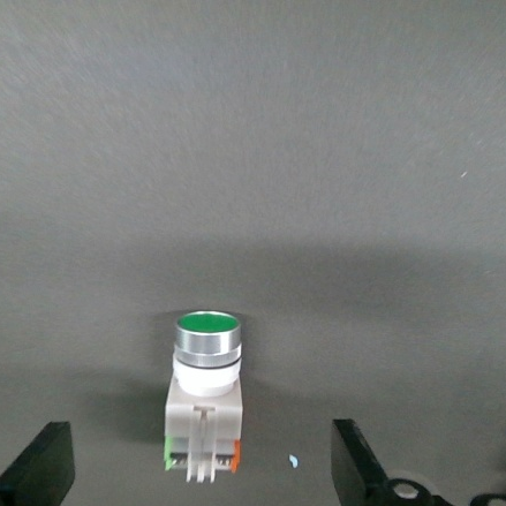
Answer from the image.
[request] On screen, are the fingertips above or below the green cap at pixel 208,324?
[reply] below
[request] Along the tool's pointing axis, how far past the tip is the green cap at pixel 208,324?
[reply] approximately 2.2 centimeters
